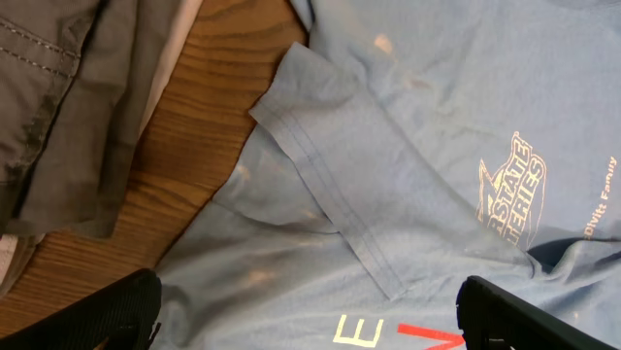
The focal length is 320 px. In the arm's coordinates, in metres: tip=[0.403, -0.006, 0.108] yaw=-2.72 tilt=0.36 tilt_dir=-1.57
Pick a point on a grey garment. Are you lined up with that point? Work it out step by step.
Grey garment: at (72, 192)
Spot straight below the gripper: (284, 204)
Gap right in the picture ~ -0.093 m
Gap up in the picture ~ 0.021 m
Picture right, in the arm's axes = (cos(yaw), sin(yaw)) = (cos(-2.72), sin(-2.72)) = (-0.912, -0.409)
Picture up, in the arm's axes = (-sin(yaw), cos(yaw)) = (0.409, -0.912)
Move = gap right * picture right + gap up * picture up = -0.093 * (-0.912, -0.409) + 0.021 * (0.409, -0.912) = (0.093, 0.019) m
Target = tip + move = (0.403, -0.006) + (0.093, 0.019) = (0.496, 0.013) m
Length of the move = sqrt(0.093**2 + 0.019**2) = 0.095 m
Lined up (within 0.02 m)? 0.095 >= 0.02, so no
